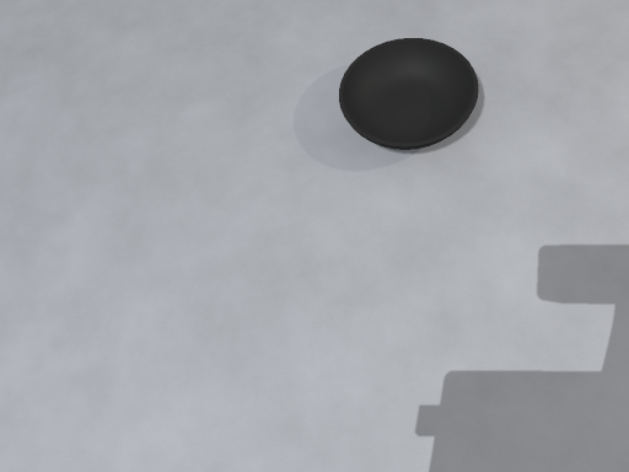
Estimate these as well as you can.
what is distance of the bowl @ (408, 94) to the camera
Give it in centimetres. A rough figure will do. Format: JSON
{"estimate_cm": 46}
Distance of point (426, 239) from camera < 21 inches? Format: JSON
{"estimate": true}
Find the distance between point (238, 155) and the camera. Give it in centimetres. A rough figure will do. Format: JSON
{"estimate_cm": 47}
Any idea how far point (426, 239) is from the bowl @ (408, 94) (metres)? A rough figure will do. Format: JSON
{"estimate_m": 0.12}
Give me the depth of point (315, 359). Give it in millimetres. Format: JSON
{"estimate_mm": 383}
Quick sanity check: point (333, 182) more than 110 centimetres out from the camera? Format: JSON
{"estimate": false}
